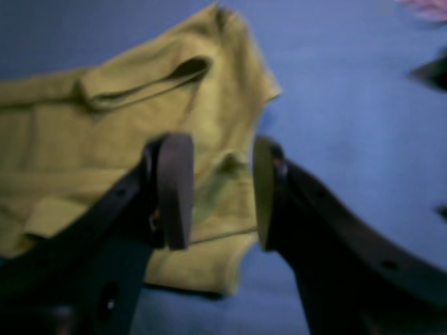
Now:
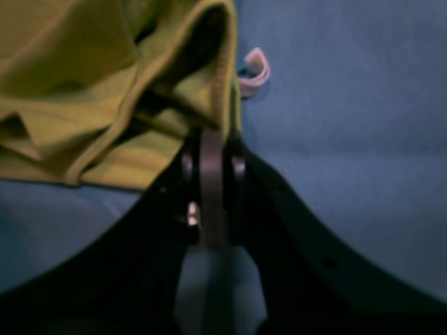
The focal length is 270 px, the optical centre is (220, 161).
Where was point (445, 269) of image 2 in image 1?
out of view
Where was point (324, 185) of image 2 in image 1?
[288, 309]
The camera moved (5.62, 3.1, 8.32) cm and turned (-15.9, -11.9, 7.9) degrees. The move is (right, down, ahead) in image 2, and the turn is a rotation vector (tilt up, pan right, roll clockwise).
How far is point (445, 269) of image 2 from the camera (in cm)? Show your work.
Match in image 1: out of view, so can't triangulate
Depth by eye ≈ 9.9 cm
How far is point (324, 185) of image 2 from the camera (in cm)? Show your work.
Match in image 1: (288, 309)
Lens distortion: small
Corrected for the turn = (288, 309) rotated by (15.9, 11.9, -7.9) degrees = (356, 216)
Shift in x = 356 - 324 = 32 px
Pixels from centre = 356 - 220 = 136 px
Depth = (focal length * move right - pixels from centre * move ahead) / shift = (270 * 5.62 - 136 * 8.32) / 32 = (1517.4 - 1131.52) / 32 = 385.88 / 32 = 12.1 cm
